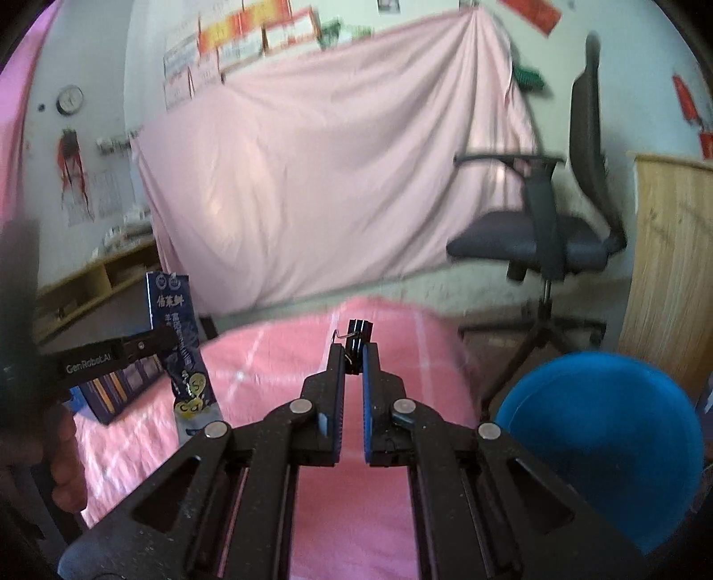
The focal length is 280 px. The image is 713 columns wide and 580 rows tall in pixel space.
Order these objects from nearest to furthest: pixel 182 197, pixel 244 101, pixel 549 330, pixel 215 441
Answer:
1. pixel 215 441
2. pixel 549 330
3. pixel 244 101
4. pixel 182 197

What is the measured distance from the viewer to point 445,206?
104.1 centimetres

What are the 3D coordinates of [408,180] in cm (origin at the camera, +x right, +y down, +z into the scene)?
(23.3, -41.7, 103.3)

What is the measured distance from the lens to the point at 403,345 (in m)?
0.279

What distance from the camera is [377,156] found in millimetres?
1026

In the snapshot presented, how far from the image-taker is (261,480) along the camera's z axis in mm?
48

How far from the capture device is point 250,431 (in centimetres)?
6.9

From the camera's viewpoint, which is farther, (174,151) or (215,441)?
(174,151)

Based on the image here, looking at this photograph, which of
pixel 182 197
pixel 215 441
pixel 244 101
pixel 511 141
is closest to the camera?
pixel 215 441

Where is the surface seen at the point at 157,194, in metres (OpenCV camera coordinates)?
(-1.013, -0.470, 1.112)

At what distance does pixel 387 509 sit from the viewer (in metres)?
0.121

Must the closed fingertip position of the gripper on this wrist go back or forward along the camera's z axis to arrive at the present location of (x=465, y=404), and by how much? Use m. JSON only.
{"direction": "forward", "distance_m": 0.065}

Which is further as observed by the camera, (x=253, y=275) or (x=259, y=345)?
(x=253, y=275)

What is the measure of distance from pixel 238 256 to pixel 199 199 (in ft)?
1.165

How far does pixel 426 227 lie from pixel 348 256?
35.6cm

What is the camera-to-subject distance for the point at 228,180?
1112mm

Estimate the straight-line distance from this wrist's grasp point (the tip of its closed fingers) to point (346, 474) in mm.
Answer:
94

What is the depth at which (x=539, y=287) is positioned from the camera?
3.694 ft

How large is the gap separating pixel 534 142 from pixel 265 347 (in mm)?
1202

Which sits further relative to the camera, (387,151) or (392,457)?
(387,151)

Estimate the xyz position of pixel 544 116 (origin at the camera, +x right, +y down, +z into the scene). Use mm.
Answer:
(881, -763, 828)

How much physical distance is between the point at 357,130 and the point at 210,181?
725 mm

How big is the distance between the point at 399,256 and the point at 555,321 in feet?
2.244

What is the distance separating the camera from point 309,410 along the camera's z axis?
7.6 cm

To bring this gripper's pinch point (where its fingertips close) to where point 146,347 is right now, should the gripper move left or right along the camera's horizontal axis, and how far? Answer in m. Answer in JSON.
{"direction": "left", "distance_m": 0.148}

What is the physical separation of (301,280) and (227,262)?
38.2cm

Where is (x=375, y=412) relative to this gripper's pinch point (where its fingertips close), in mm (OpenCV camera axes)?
(6, 3, -52)
